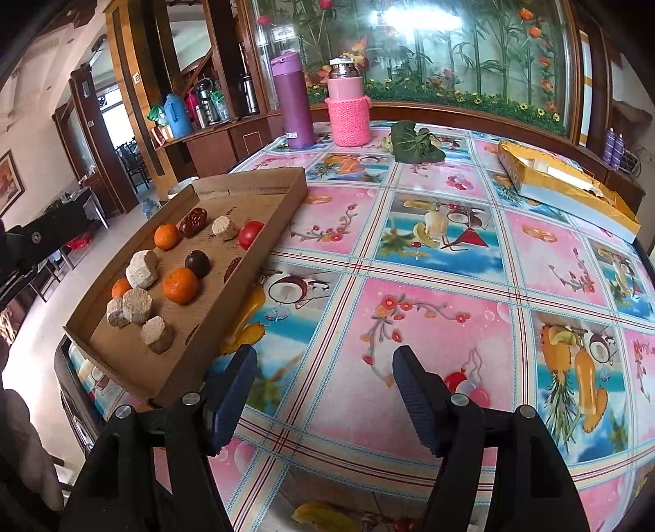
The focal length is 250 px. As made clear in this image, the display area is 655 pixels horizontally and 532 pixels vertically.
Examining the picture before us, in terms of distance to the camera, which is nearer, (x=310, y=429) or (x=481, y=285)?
(x=310, y=429)

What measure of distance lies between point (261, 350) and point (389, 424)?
9.9 cm

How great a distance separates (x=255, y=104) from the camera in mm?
1274

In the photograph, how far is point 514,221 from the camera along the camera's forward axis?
23.0 cm

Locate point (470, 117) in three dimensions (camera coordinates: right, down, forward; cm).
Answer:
(71.4, -80.0, 86.9)

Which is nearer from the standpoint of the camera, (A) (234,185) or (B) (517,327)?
(B) (517,327)

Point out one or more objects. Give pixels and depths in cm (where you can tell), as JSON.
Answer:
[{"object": "pink knit-covered bottle", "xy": [348, 109], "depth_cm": 38.3}, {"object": "purple flask", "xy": [293, 107], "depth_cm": 41.9}, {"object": "yellow box", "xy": [565, 184]}]

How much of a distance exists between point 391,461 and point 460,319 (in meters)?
0.11

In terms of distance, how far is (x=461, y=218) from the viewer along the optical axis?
24.3cm

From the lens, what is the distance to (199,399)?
0.07 metres

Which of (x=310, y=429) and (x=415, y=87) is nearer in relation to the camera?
(x=310, y=429)

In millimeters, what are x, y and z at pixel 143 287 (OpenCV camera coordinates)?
(-195, 6, 222)

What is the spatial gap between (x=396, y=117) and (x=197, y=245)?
120.6 centimetres

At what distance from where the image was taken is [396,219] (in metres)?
0.26

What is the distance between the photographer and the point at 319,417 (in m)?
0.13

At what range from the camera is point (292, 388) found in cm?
14.8

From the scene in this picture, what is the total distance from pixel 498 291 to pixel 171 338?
0.28 meters

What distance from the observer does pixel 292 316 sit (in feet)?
0.62
